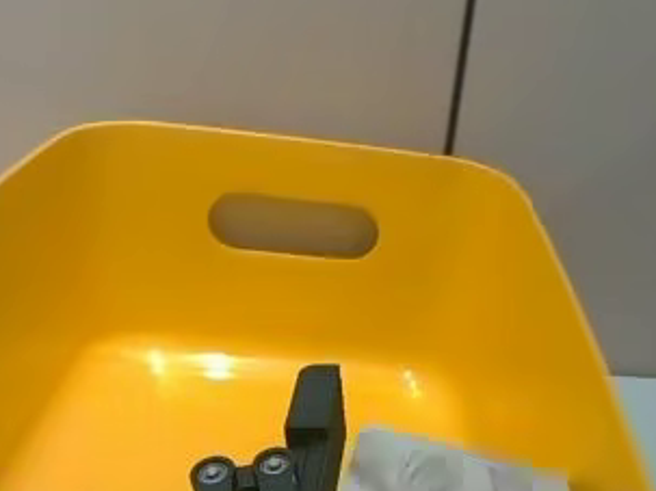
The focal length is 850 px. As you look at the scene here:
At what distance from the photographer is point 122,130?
375 millimetres

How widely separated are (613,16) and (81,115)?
0.248 metres

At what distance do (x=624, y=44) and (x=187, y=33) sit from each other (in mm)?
200

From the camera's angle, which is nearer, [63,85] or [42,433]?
[42,433]

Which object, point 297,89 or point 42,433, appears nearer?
point 42,433

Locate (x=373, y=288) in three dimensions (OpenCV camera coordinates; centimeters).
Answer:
(2.3, 2.1, 41.4)

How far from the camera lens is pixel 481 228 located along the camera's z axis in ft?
1.295

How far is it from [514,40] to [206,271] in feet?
0.582

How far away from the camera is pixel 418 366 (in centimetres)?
42.7

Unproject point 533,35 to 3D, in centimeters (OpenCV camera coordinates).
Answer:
(9.4, -9.7, 38.2)

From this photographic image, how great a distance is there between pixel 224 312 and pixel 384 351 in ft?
0.263

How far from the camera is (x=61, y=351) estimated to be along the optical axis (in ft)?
1.275

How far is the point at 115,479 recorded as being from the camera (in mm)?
357

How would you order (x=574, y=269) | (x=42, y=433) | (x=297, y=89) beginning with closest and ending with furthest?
(x=42, y=433) < (x=297, y=89) < (x=574, y=269)

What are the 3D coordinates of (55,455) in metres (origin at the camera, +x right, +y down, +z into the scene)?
(-0.108, 0.084, 0.364)

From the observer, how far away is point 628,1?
37.2 centimetres

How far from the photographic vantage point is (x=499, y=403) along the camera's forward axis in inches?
13.96

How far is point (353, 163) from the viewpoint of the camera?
390 mm

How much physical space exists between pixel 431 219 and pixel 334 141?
0.194 ft

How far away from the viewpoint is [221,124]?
406mm

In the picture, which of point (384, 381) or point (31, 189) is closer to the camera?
point (31, 189)

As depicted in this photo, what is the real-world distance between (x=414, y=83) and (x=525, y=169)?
70mm

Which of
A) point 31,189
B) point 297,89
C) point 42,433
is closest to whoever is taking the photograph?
point 31,189
